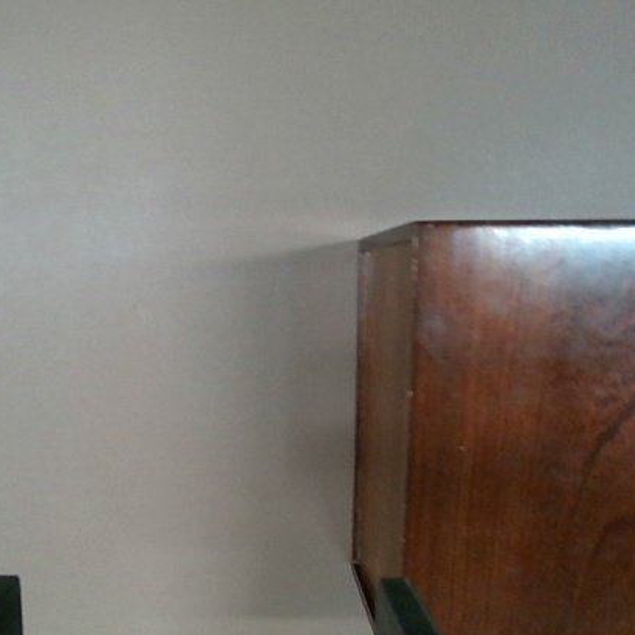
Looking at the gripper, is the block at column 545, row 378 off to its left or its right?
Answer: right
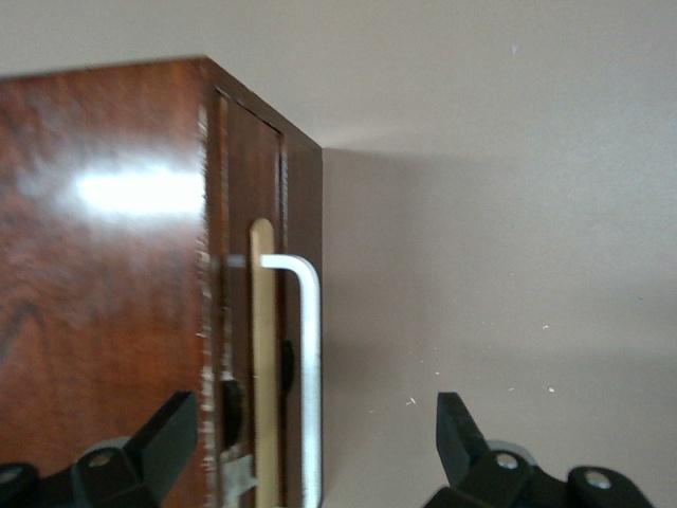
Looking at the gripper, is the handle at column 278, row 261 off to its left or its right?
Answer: left
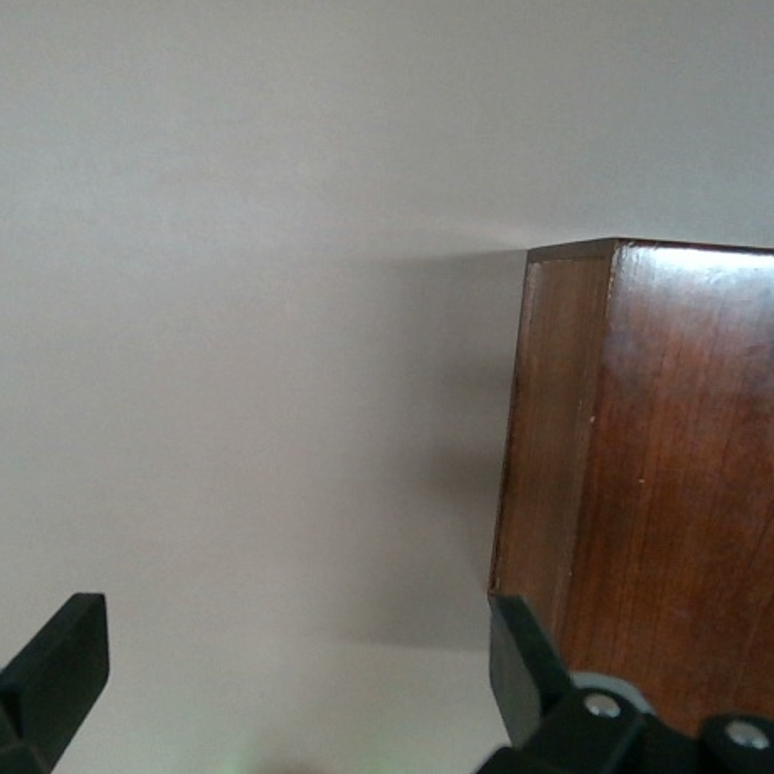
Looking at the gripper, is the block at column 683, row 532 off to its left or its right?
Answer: right
